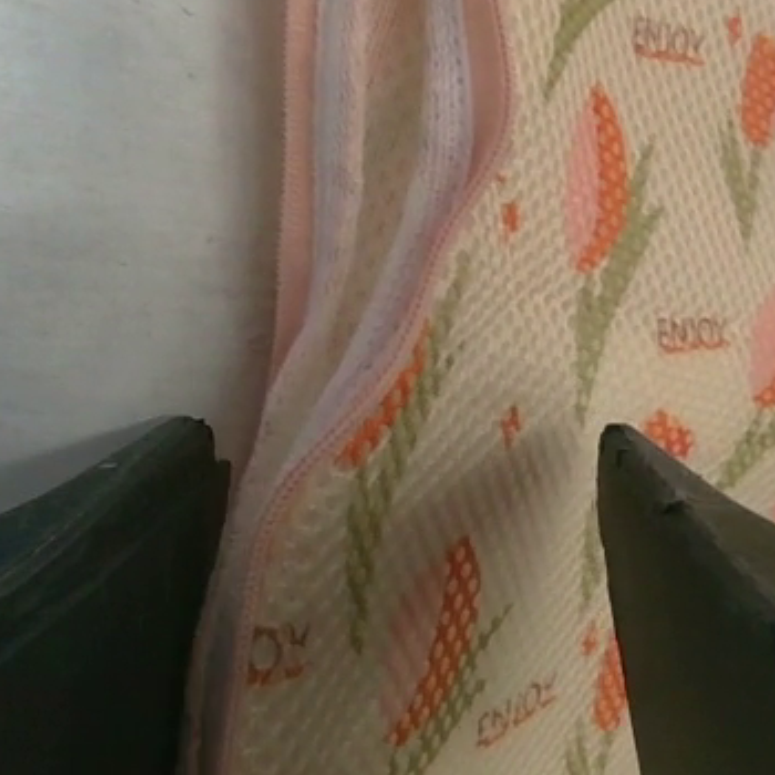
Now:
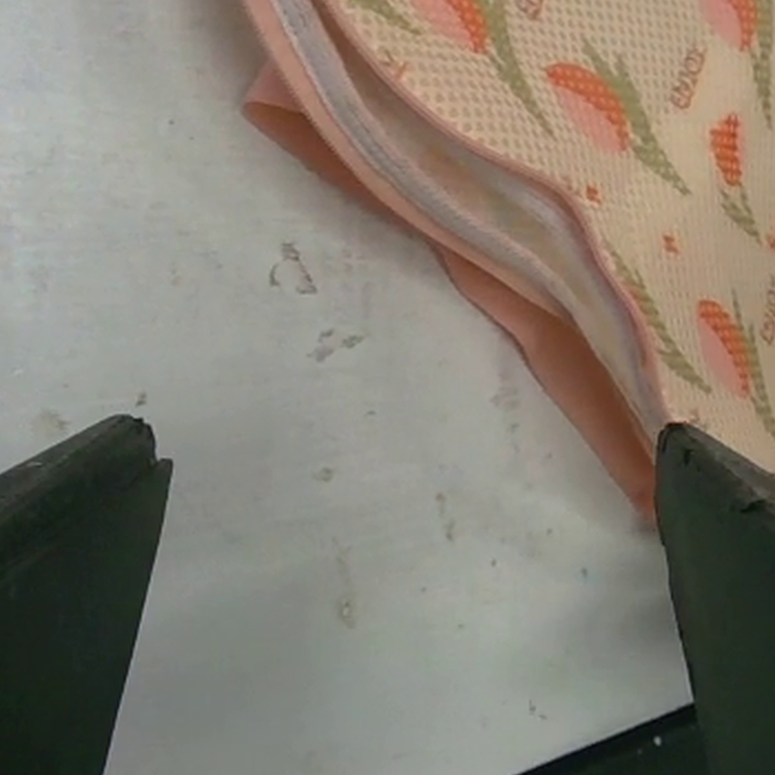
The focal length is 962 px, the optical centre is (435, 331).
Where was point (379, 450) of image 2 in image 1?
hidden
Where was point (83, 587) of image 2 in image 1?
on the gripper
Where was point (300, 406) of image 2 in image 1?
hidden
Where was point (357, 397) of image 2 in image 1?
hidden
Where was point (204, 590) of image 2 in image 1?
hidden
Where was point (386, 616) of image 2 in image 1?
out of view
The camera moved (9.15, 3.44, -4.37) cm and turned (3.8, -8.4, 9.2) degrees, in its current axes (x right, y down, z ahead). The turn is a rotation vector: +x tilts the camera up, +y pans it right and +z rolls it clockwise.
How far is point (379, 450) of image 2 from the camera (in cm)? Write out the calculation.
Same point in image 1: hidden, so can't triangulate
Estimated depth ≈ 25.3 cm
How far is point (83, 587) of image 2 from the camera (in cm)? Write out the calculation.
Same point in image 1: it moves with the camera, so can't triangulate
Estimated depth ≈ 11.7 cm
